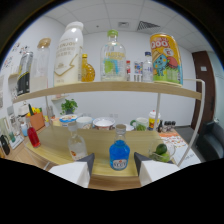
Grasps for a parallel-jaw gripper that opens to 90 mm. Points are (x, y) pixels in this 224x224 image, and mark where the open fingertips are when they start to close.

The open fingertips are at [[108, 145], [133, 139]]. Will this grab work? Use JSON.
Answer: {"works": true}

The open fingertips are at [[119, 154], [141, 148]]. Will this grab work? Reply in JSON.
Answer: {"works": false, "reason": "misses"}

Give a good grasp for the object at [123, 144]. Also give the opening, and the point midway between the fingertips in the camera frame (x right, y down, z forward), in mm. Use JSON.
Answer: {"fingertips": [[107, 142], [132, 141]], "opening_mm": 44, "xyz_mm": [15, 53, 149]}

